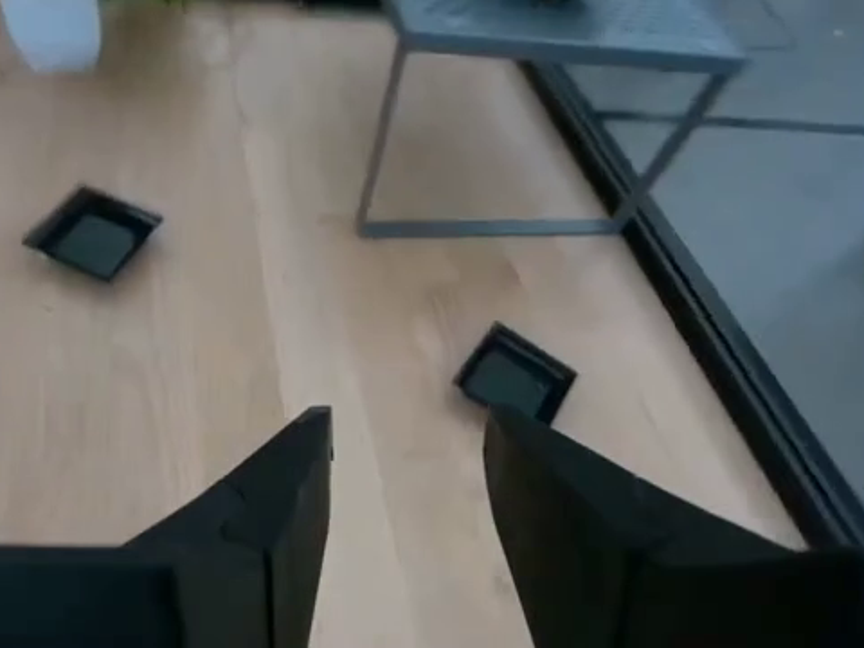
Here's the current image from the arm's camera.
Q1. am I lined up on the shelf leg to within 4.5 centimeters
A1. No

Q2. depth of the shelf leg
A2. 45.7 centimeters

